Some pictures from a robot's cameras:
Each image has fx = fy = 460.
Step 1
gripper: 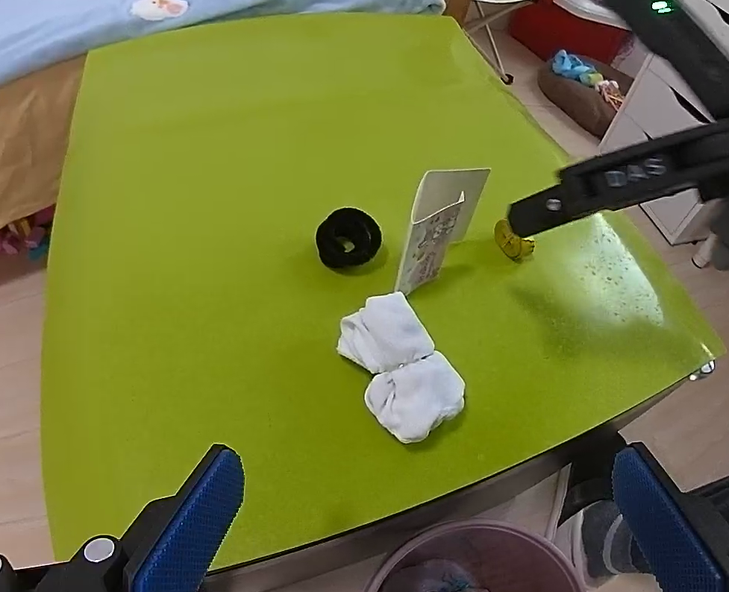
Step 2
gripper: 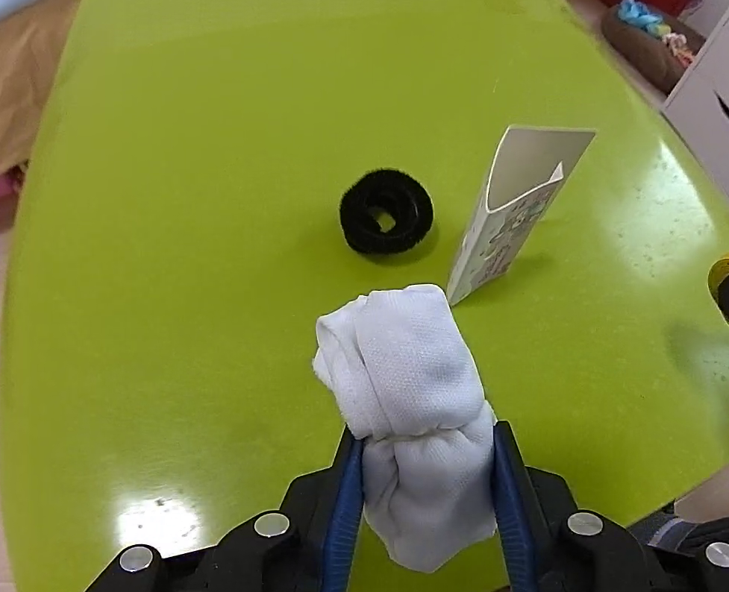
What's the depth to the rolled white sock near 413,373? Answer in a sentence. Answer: The estimated depth of the rolled white sock near 413,373 from the camera is 0.101 m.
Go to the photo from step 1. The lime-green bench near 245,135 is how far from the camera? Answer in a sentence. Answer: Seen from the camera, the lime-green bench near 245,135 lies at a depth of 0.352 m.
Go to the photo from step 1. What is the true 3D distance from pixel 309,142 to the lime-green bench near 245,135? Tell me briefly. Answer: Straight-line distance, pixel 309,142 to the lime-green bench near 245,135: 0.054 m.
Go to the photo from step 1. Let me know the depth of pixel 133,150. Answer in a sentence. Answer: The distance from the camera to pixel 133,150 is 0.334 m.
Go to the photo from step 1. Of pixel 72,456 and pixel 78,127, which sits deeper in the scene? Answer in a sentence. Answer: As for pixel 72,456 and pixel 78,127, the farther away is pixel 78,127.
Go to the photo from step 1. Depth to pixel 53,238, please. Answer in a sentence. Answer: Pixel 53,238 has a depth from the camera of 0.282 m.
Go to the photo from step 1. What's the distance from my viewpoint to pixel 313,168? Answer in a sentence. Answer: From the lens, pixel 313,168 is about 0.334 m away.
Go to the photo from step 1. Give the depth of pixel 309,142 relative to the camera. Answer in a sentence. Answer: Pixel 309,142 has a depth from the camera of 0.354 m.
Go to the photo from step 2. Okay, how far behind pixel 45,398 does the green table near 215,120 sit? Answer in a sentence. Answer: The green table near 215,120 sits deeper in the scene than pixel 45,398, by 0.076 m.
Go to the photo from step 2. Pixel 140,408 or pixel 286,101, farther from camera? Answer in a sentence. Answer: Between pixel 140,408 and pixel 286,101, the more distant from the lens is pixel 286,101.
